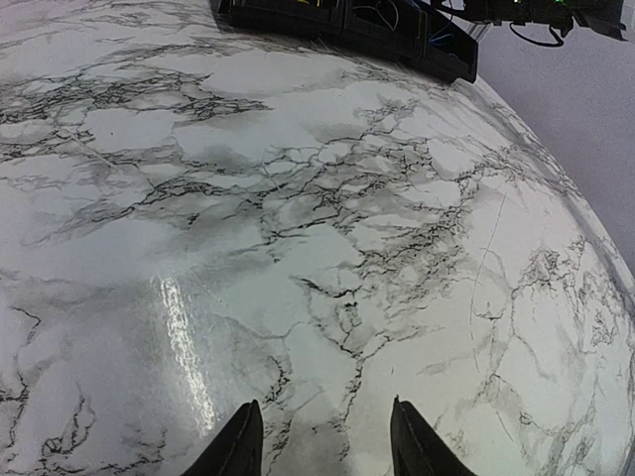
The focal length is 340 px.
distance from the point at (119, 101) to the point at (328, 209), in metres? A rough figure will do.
Roughly 0.15 m.
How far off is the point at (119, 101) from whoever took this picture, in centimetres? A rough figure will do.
It's about 17 cm away.
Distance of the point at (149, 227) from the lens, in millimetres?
About 137 mm.
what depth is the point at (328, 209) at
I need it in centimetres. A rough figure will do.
About 19 cm from the camera.
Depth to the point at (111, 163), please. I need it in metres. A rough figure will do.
It's about 0.15 m away.
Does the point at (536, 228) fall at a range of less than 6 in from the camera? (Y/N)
N
